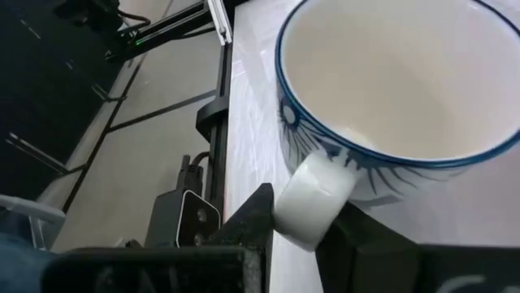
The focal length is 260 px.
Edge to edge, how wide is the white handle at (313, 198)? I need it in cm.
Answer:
I'd say 1.7 centimeters.
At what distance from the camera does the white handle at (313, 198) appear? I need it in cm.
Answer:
Approximately 7.8 centimeters.
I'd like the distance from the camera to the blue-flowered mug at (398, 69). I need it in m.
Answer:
The camera is 0.105 meters from the blue-flowered mug at (398, 69).
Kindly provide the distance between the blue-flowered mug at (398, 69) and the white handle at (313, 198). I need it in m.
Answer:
0.067 meters or so.
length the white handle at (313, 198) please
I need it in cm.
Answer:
Roughly 2.8 centimeters.
